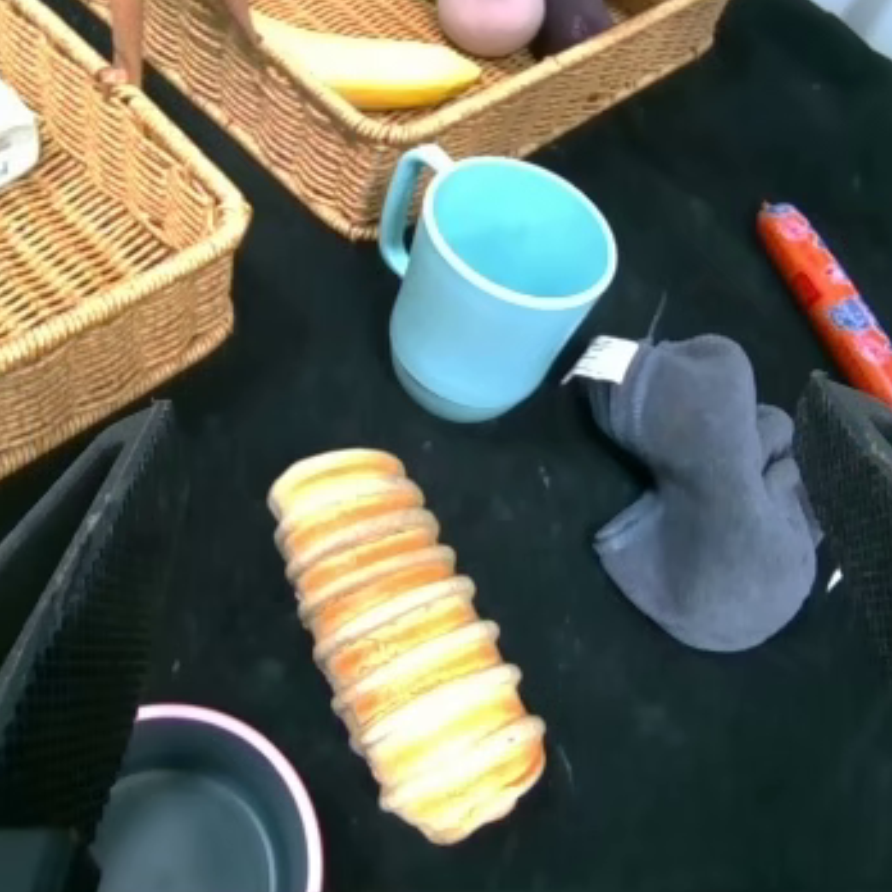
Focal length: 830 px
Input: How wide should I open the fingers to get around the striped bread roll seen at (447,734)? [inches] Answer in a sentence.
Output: For the striped bread roll seen at (447,734), the width is 2 inches.
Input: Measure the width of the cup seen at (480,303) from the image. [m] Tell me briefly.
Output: Width-wise, the cup seen at (480,303) comes in at 0.08 meters.
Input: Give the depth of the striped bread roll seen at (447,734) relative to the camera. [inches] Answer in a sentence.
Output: The striped bread roll seen at (447,734) appears at a camera distance of 11 inches.
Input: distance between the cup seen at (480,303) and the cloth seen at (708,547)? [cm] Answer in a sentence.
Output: Measured in 3D, the distance from the cup seen at (480,303) to the cloth seen at (708,547) is 14 centimeters.
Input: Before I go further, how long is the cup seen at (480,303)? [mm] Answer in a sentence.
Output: Tip to tip, the cup seen at (480,303) measures about 113 millimeters.
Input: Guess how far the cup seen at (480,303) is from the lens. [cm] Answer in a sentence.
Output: From where the picture was taken, the cup seen at (480,303) is about 31 centimeters away.
